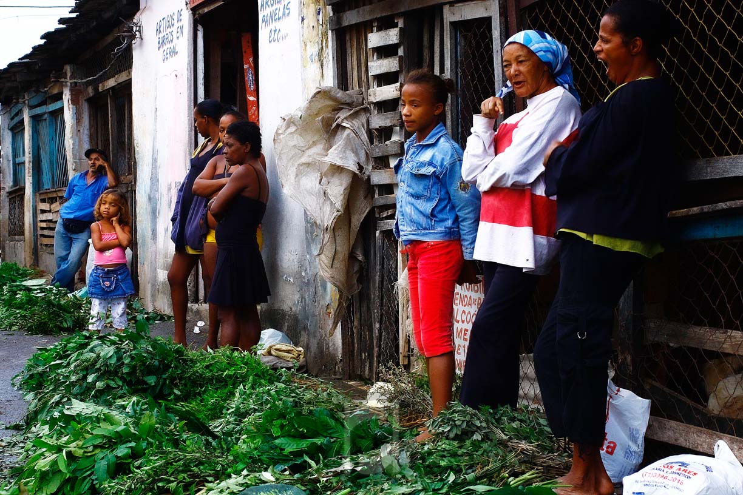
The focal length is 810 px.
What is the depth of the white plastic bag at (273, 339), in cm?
643.8
